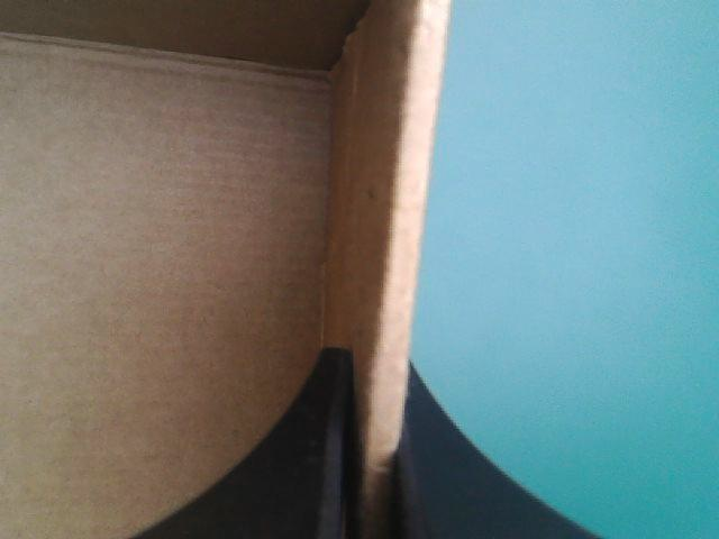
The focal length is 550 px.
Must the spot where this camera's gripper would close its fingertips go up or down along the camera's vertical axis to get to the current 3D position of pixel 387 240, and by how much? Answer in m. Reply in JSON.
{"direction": "up", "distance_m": 0.033}

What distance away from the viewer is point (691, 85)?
0.249 m

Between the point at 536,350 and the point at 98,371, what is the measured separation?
16.5cm

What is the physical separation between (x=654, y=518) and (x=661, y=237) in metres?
0.129

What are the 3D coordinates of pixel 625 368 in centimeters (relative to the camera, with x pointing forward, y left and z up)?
(24.7, -11.7, -5.5)

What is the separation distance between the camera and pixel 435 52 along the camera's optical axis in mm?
76

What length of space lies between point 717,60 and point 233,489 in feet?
0.921

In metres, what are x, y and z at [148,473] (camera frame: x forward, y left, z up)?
(0.174, 0.065, -0.072)

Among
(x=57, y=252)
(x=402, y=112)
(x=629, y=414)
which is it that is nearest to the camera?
(x=402, y=112)

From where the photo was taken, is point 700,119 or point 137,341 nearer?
point 137,341

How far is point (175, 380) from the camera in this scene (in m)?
0.173

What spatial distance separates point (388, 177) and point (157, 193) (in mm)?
104

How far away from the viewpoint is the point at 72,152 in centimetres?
16.1

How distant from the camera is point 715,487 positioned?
0.268m

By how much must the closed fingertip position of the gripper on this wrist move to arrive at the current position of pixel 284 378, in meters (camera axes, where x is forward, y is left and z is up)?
(0.056, 0.025, -0.011)

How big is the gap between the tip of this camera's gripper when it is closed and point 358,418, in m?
0.026

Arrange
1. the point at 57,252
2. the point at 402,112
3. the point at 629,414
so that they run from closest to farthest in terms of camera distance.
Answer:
the point at 402,112
the point at 57,252
the point at 629,414

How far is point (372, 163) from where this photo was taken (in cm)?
9.7

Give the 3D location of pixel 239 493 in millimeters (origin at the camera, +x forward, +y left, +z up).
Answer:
(68, 14, -30)

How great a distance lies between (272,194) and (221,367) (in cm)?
5.7

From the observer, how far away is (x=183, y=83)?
0.535 feet

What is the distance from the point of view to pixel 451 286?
0.219 m

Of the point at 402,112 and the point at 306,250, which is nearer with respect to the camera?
the point at 402,112

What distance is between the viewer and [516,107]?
0.224 meters

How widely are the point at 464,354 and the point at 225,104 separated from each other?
131 millimetres

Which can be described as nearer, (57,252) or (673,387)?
(57,252)

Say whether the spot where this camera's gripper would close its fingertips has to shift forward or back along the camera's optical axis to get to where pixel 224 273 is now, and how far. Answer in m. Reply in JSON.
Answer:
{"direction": "forward", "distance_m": 0.050}
